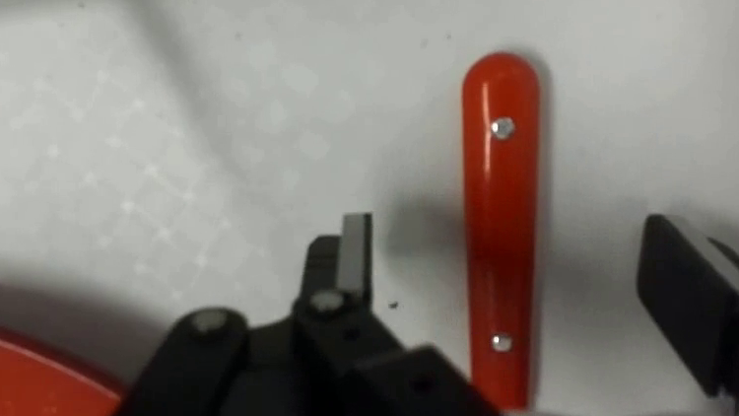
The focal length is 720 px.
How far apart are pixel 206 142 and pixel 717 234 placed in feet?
0.422

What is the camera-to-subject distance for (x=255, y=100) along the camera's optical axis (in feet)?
0.582

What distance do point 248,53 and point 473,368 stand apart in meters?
0.097

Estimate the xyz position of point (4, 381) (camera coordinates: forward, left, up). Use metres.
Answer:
(0.173, 0.086, -0.041)

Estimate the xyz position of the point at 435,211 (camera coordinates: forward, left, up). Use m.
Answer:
(0.182, -0.016, -0.001)

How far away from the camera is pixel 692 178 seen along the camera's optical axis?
0.176m

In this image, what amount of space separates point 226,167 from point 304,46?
36 millimetres

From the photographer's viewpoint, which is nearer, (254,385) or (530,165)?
(254,385)

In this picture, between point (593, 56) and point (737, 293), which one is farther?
point (593, 56)

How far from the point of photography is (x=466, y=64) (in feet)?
0.567

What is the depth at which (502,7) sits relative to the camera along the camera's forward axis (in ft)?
0.555

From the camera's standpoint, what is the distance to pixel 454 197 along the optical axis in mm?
181

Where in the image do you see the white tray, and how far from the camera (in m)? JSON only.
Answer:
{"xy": [727, 65], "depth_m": 0.169}

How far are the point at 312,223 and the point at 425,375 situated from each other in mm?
91

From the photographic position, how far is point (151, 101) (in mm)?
179

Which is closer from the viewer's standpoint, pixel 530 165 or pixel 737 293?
pixel 737 293

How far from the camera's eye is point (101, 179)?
0.604 feet

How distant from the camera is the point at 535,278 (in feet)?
0.606

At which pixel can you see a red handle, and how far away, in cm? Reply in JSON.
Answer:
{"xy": [500, 212], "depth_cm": 17.2}
